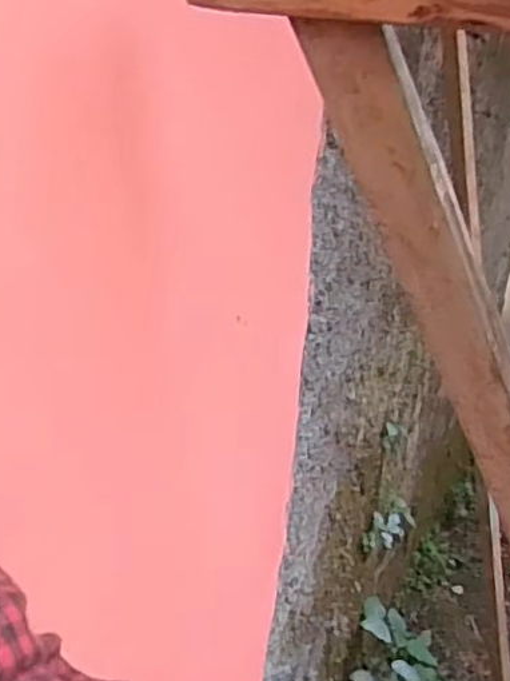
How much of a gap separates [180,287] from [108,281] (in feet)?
0.222

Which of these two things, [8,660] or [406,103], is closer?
[8,660]

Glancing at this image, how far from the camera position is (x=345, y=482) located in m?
1.372

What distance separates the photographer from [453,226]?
427 millimetres

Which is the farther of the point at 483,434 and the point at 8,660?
the point at 483,434

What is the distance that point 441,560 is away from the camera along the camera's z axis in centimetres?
262.5

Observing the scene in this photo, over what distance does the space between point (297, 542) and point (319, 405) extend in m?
0.222

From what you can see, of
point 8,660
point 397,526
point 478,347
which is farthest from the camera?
point 397,526

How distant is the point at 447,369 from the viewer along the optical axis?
43.9 centimetres

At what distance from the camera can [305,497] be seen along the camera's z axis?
1159 millimetres

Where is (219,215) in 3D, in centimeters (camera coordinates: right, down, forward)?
(-3.1, -11.1, 71.5)

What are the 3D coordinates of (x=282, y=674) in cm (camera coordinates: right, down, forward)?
(4.6, 56.2, 123.2)

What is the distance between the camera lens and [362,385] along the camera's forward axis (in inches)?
53.91

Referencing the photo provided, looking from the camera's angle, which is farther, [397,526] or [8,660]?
[397,526]

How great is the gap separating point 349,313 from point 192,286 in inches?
19.44

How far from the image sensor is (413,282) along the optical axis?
0.441m

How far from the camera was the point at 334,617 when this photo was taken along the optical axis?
1.495 metres

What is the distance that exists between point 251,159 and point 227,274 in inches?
4.39

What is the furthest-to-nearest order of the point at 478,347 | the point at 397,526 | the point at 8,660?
the point at 397,526 > the point at 478,347 > the point at 8,660

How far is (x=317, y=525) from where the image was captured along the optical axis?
1.264 metres

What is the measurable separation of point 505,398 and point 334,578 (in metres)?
1.120

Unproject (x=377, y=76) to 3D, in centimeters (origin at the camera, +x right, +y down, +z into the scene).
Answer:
(6.9, -14.5, 44.2)

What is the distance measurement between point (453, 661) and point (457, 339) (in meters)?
2.078
